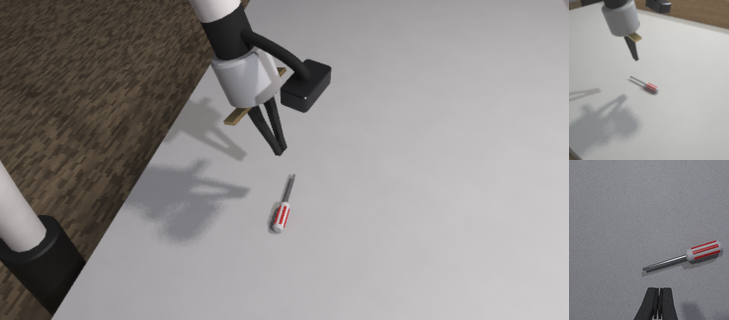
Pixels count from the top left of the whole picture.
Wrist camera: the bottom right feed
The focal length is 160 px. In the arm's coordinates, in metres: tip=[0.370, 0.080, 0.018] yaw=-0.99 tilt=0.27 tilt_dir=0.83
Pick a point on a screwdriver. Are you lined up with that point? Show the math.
Screwdriver: pixel (693, 254)
Spot straight below the gripper: (669, 264)
Error right in the picture ≈ 0.033 m
Error up in the picture ≈ 0.019 m
Picture right, in the arm's axes = (cos(yaw), sin(yaw)) = (cos(-0.99), sin(-0.99)) = (0.549, -0.836)
Picture up, in the arm's axes = (-sin(yaw), cos(yaw)) = (0.836, 0.549)
Move = error right * picture right + error up * picture up = 0.033 * (0.549, -0.836) + 0.019 * (0.836, 0.549) = (0.034, -0.017) m
Goal = tip + move = (0.370, 0.080) + (0.034, -0.017) = (0.404, 0.063) m
Distance to move = sqrt(0.034^2 + (-0.017)^2) = 0.038 m
Lined up (within 0.02 m)? 0.038 >= 0.02, so no
